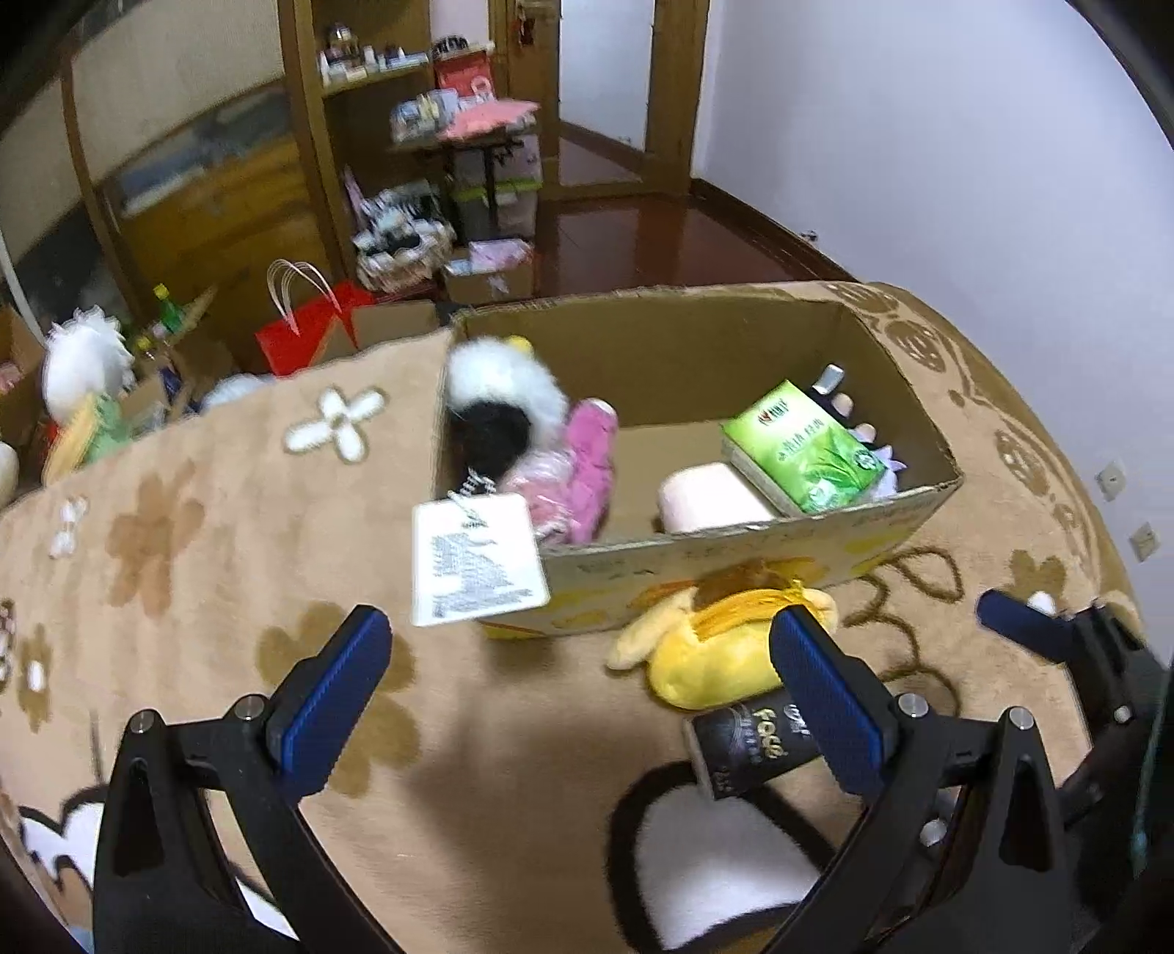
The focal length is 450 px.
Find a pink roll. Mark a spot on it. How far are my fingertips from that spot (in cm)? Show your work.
Where the fingertips would meet: pixel (580, 597), depth: about 13.1 cm
Pink roll: pixel (709, 500), depth: about 22.3 cm
Ahead = object depth - fingertip depth = 22.3 - 13.1 = 9.2 cm
Right of the fingertips: about 6.5 cm
Down from the fingertips: about -2.4 cm
Straight-line distance = sqrt(ahead^2 + right^2 + down^2) = sqrt(9.2^2 + 6.5^2 + (-2.4)^2) = 11.5 cm
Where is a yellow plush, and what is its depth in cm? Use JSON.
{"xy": [712, 639], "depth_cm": 16.9}
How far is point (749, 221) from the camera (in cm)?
160.5
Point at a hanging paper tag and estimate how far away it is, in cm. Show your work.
Position in the image: (478, 562)
Edge pixels: (413, 564), (537, 547)
Size in the image = sqrt((537 - 413)^2 + (564 - 547)^2) = 125 px
Actual size: about 4.1 cm
Depth = focal length * actual size / size in the image = 450 * 4.1 / 125 = 14.8 cm
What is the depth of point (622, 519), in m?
0.275
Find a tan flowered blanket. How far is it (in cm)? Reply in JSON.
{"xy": [221, 514], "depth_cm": 27.0}
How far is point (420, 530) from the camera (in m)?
0.146
